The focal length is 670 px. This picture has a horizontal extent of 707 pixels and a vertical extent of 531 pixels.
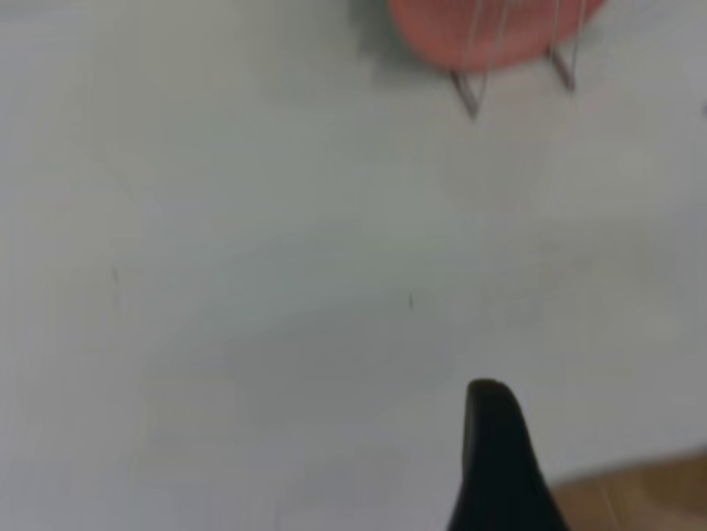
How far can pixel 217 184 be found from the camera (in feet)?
1.739

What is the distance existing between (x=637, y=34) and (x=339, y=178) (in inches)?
11.38

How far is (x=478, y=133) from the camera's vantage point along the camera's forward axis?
1.775ft

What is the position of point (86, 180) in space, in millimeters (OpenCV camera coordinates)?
(-217, -73, 539)

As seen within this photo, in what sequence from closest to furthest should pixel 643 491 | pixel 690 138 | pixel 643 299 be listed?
pixel 643 491
pixel 643 299
pixel 690 138

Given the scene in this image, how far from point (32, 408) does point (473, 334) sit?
0.297 metres

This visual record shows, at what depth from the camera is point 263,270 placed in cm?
49.1

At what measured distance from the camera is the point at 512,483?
0.301 ft

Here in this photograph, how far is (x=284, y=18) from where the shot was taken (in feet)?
2.011

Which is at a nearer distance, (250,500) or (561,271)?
(250,500)

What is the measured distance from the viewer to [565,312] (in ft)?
1.518

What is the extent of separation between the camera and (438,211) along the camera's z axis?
50.7 cm

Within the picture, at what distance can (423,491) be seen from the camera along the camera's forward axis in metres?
0.411

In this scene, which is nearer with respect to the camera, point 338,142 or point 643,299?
point 643,299

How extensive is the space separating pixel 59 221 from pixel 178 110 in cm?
13.3

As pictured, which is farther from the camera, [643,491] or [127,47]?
[127,47]

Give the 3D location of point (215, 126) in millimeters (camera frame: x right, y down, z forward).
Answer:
(-119, -121, 558)

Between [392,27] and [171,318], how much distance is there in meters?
0.322

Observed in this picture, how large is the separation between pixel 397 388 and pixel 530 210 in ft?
0.560

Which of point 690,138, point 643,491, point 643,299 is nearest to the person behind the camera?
point 643,491

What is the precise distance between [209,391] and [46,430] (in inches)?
4.20

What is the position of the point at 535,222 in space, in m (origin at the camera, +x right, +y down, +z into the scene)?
(0.128, -0.037, 0.498)

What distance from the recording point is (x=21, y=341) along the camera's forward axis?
0.476 meters
